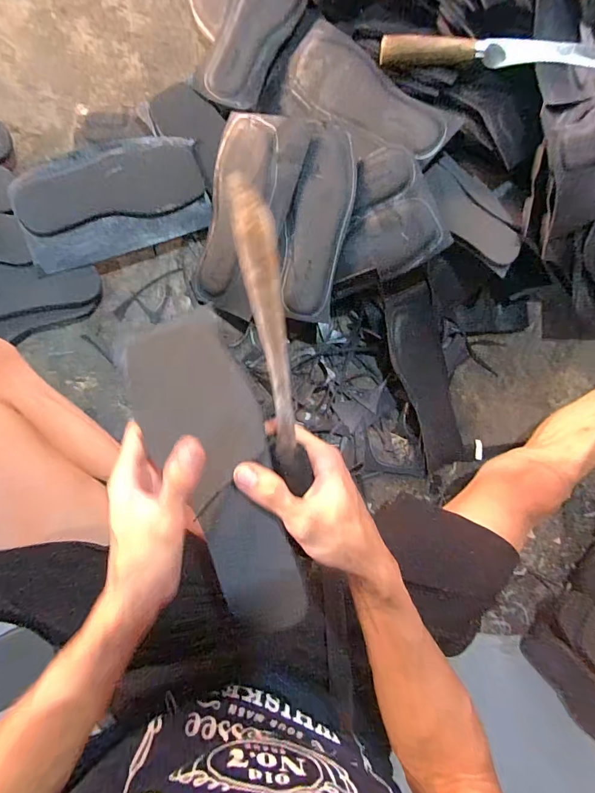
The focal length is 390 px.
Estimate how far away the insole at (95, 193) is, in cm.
56.6
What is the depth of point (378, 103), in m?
0.582
